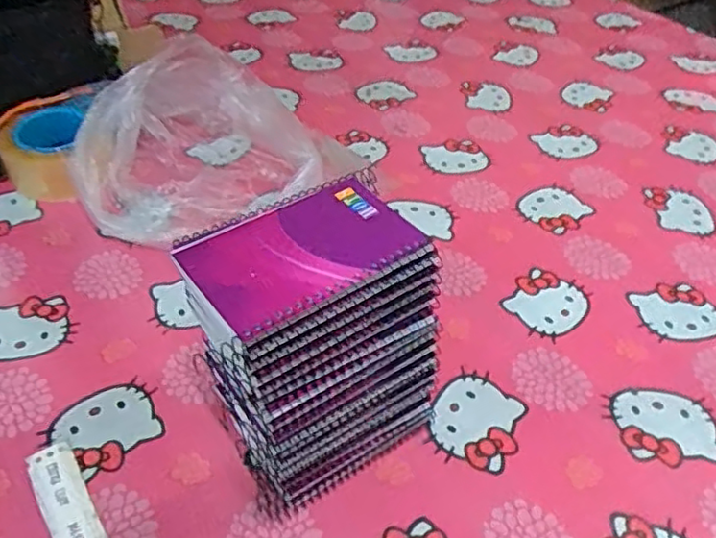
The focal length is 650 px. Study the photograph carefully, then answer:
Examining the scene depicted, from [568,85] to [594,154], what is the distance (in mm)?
182

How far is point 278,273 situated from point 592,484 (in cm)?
29.8

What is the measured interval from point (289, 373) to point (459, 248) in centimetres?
35.4

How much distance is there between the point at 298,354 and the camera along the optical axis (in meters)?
0.364

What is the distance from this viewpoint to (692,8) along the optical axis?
6.600ft

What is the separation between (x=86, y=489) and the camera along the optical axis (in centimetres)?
47.3

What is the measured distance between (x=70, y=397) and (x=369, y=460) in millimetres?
248

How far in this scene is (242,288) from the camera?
1.165 feet

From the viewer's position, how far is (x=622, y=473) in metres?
0.498

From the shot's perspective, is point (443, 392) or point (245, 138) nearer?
point (443, 392)

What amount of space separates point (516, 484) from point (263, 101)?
544mm

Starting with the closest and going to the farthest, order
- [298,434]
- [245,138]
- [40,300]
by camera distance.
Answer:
1. [298,434]
2. [40,300]
3. [245,138]

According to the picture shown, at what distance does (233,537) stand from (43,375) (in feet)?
0.735

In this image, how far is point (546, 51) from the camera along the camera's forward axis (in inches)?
41.20

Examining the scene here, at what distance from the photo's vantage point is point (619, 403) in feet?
1.787

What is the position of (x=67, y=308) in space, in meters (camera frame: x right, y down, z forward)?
(-0.266, 0.036, 0.598)

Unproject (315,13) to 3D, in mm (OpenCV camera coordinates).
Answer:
(-77, -460, 1180)

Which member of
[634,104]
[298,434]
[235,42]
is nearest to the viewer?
[298,434]

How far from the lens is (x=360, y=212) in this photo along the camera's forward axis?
0.408m

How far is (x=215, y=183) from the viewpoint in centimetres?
72.7

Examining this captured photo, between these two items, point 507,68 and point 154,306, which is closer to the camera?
point 154,306

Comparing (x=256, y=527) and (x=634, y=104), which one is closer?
(x=256, y=527)

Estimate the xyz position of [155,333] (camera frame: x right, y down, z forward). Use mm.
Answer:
(-181, 58, 584)
